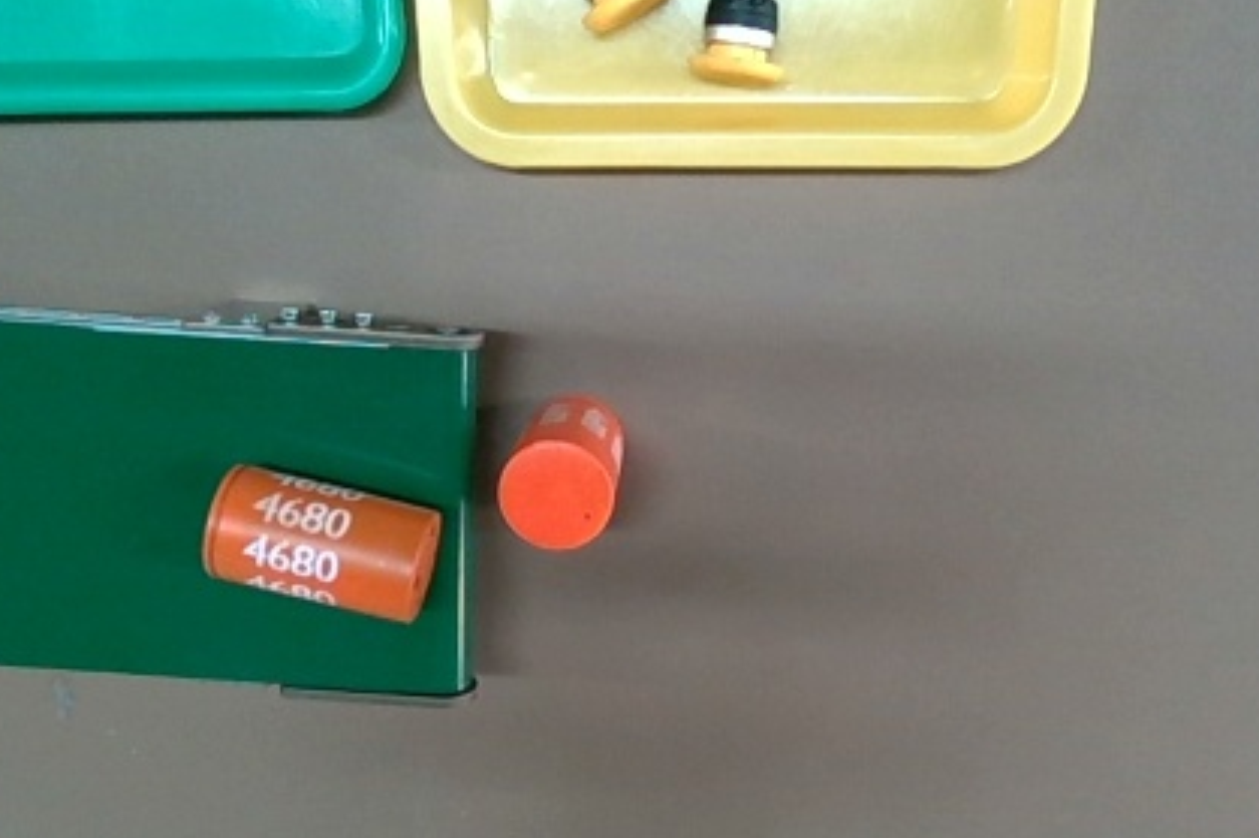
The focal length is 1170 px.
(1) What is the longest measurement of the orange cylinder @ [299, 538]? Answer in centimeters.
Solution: roughly 8.8 cm
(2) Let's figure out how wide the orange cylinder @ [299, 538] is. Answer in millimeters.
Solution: roughly 45 mm
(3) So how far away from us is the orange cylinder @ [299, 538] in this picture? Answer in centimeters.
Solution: roughly 45.3 cm
